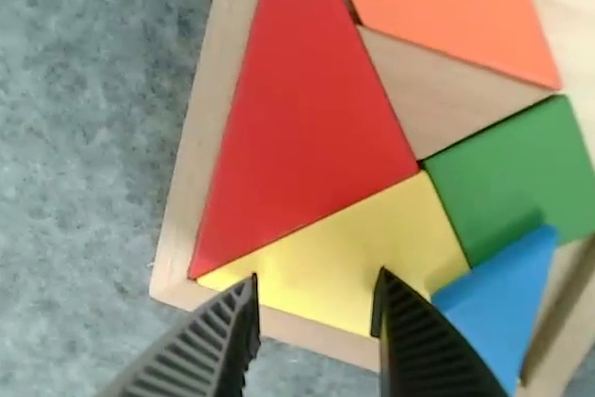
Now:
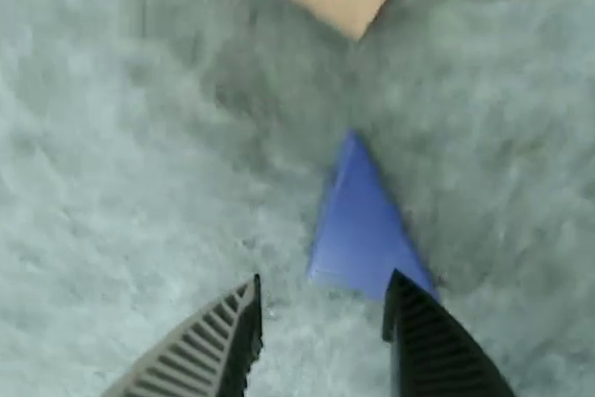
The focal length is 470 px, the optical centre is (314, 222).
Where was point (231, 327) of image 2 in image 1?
on the gripper
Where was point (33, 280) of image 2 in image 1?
out of view
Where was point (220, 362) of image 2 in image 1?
on the gripper
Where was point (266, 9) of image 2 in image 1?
out of view
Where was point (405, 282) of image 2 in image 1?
on the gripper
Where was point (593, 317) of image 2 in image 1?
out of view
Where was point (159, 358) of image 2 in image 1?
on the gripper
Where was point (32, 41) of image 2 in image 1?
out of view
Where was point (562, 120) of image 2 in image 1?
out of view
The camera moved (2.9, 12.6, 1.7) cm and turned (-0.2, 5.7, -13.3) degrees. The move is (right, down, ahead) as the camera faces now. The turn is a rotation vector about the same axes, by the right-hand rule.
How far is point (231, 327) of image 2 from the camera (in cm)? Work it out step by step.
Same point in image 1: it moves with the camera, so can't triangulate
Depth ≈ 10.2 cm
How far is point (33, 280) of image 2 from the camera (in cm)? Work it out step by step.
Same point in image 1: out of view, so can't triangulate
Depth ≈ 16.7 cm
